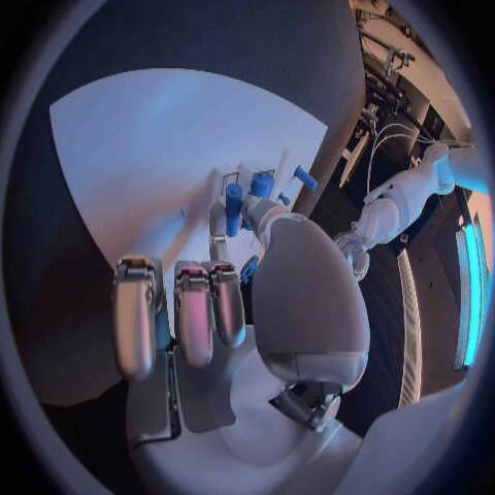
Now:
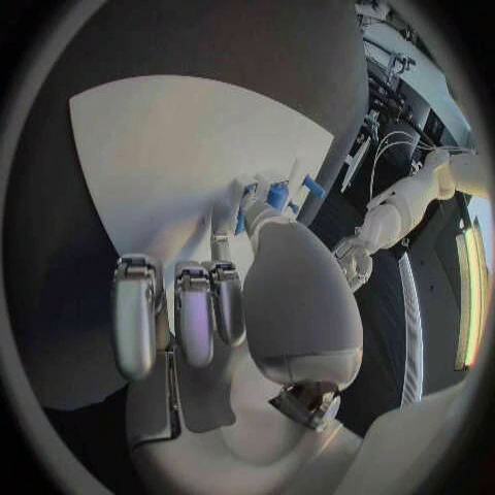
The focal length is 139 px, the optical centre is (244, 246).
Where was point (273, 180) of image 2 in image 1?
[257, 170]
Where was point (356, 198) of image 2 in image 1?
[353, 192]
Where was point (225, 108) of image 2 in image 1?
[201, 99]
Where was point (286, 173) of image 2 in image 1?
[273, 164]
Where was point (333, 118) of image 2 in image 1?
[326, 108]
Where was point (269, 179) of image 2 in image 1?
[253, 169]
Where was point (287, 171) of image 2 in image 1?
[275, 162]
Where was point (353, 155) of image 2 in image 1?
[351, 149]
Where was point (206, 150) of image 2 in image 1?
[184, 143]
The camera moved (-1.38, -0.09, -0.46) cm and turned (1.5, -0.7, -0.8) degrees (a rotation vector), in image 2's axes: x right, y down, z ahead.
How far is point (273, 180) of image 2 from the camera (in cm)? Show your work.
In image 1: (257, 170)
Lens distortion: too large to triangulate
Estimated depth ≈ 14.8 cm
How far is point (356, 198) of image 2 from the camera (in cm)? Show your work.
In image 1: (353, 192)
Lens distortion: too large to triangulate
Estimated depth ≈ 159.9 cm
